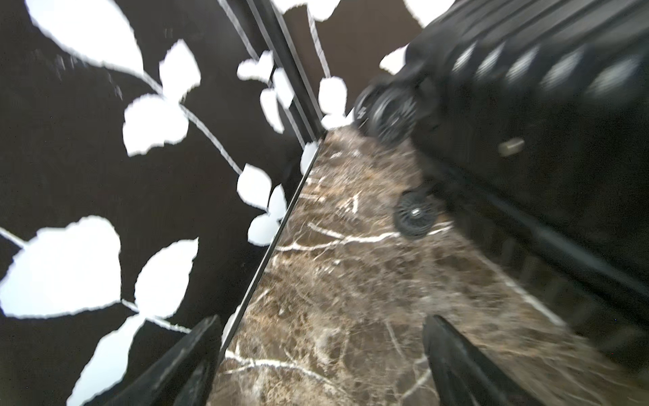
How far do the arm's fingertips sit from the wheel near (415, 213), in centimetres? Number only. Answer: 24.0
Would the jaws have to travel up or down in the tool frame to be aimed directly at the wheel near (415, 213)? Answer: down
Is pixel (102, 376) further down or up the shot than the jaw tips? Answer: down
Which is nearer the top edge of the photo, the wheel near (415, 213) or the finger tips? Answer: the wheel near (415, 213)
